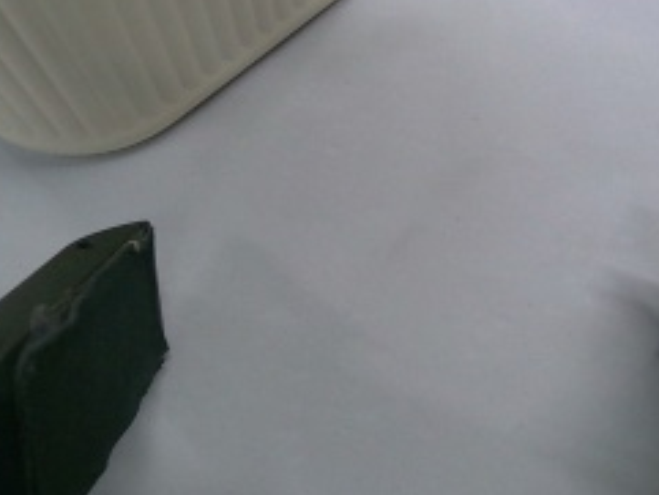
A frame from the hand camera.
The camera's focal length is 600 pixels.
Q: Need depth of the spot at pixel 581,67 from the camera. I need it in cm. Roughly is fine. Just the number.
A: 12
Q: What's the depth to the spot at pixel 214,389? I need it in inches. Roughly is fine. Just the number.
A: 4
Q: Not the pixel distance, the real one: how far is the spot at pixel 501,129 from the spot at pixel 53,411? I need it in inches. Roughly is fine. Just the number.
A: 4
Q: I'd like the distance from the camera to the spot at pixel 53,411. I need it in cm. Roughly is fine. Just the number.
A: 6
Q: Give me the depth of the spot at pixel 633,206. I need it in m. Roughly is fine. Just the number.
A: 0.11
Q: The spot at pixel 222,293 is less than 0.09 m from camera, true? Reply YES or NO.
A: NO.
